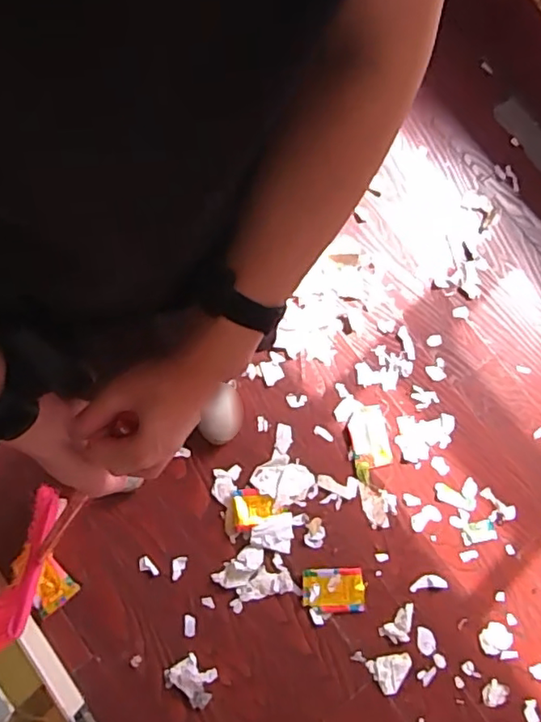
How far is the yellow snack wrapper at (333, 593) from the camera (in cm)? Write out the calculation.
Edge pixels: (302, 589), (365, 589)
Real span ≈ 14.1 cm
Apparent span = 365 − 302 = 63 px
Focal length ≈ 590 px
Depth = focal length × real span ÷ apparent span = 590 × 14.1 ÷ 63 = 132.0 cm
